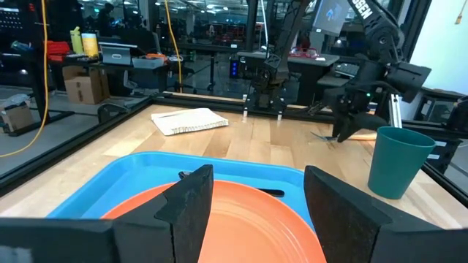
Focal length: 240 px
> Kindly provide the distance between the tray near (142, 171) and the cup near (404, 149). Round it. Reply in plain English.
About 17 inches apart.
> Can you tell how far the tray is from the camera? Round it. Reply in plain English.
Around 17 inches.
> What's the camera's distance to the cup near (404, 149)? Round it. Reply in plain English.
Roughly 15 inches.
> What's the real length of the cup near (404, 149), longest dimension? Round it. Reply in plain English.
5 inches, roughly.
